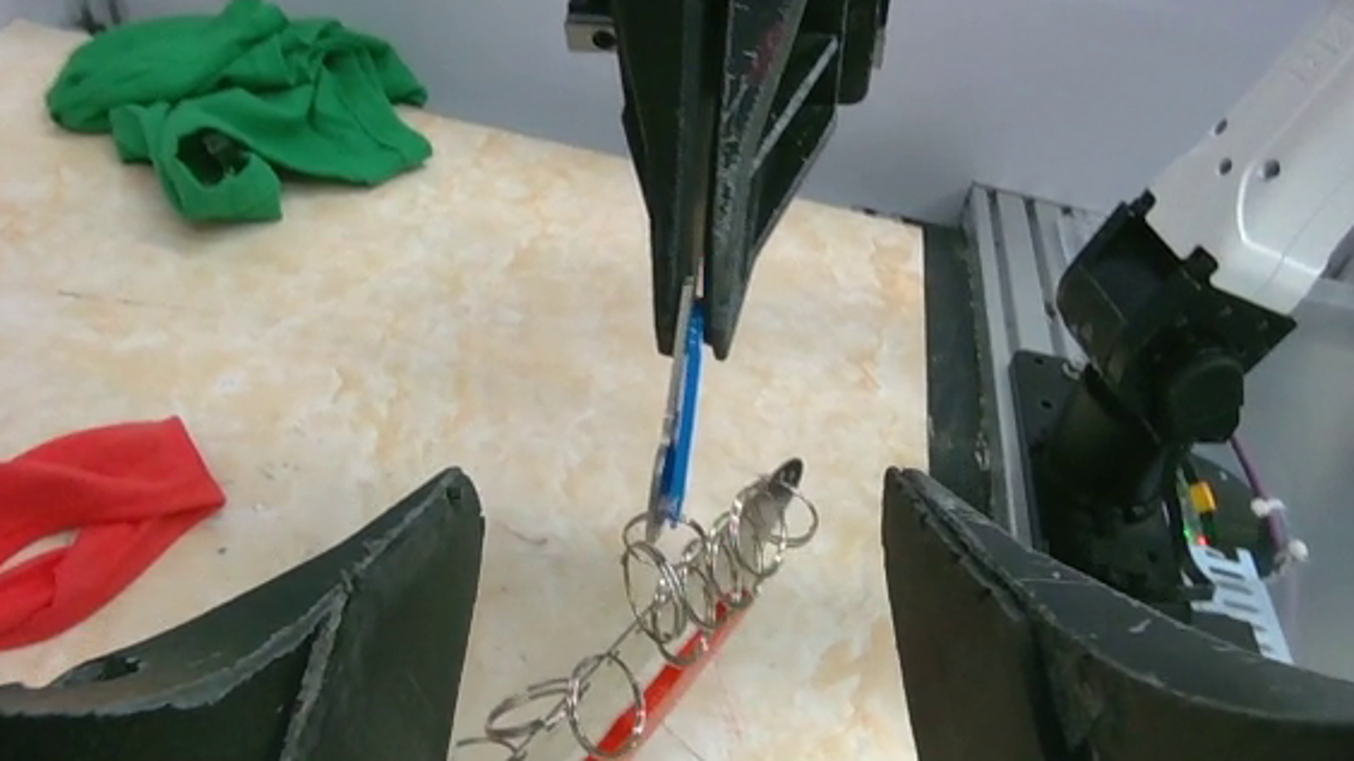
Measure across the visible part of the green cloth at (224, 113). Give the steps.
Actual size ≈ 20.5 cm
Opposite edges: (118, 147), (400, 60)
Size in pixels = √((400 - 118)² + (147 - 60)²) = 295 px
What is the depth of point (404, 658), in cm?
10.7
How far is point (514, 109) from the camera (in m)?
0.764
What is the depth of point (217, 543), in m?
0.393
